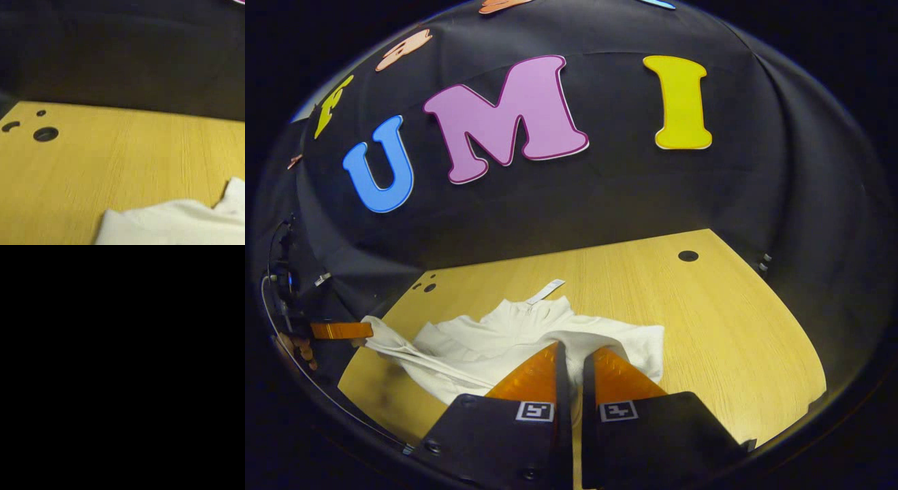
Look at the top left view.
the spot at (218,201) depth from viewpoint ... 0.386 meters
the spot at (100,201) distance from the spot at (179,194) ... 0.129 meters
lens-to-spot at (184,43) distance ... 0.455 meters
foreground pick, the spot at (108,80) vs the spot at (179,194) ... the spot at (179,194)
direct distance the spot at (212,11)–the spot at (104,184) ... 0.368 meters
